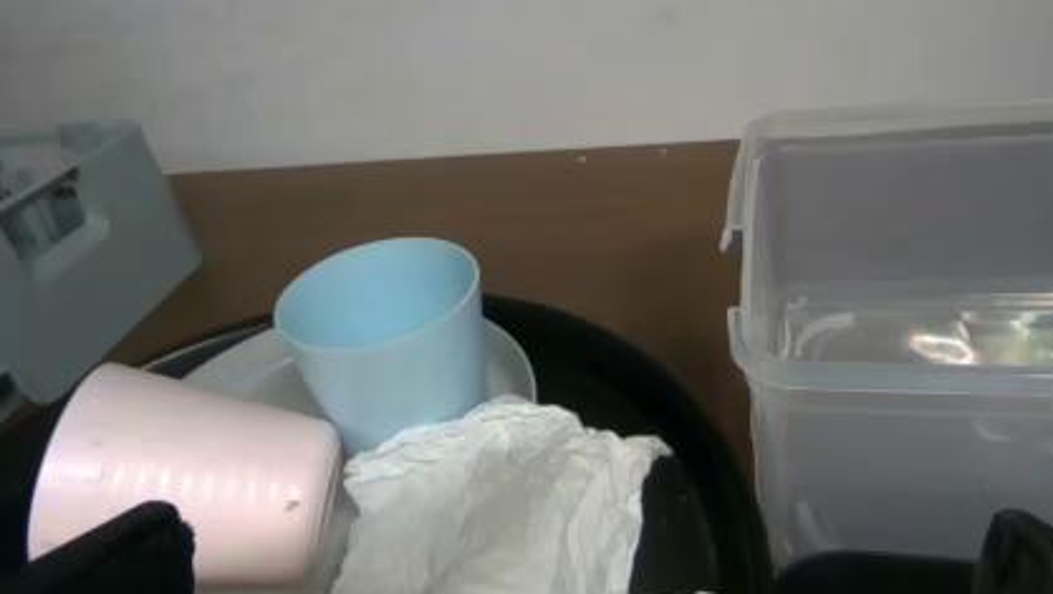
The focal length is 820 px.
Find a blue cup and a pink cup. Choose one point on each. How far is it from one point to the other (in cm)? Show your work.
Blue cup: at (380, 317), depth ≈ 34.7 cm
Pink cup: at (200, 451), depth ≈ 28.4 cm
Offset in the image plane ≈ 6.3 cm
Depth offset = 34.7 - 28.4 = 6.3 cm
Total distance = √(offset in the image plane² + depth offset²) = √(6.3² + 6.3²) = 8.9 cm
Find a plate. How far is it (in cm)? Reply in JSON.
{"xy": [251, 372], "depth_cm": 40.9}
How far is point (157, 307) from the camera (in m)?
0.52
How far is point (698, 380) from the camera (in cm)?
38.3
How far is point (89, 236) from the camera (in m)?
0.47
